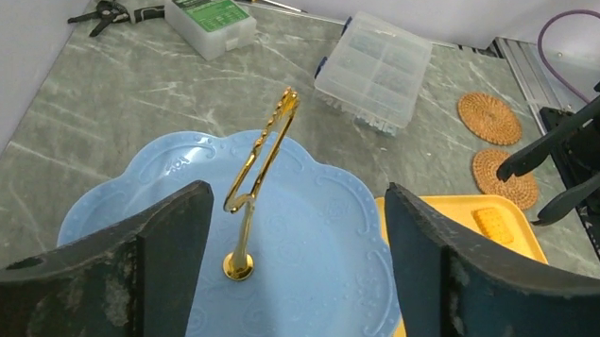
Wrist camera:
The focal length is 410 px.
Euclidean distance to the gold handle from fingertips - 2.7 inches.
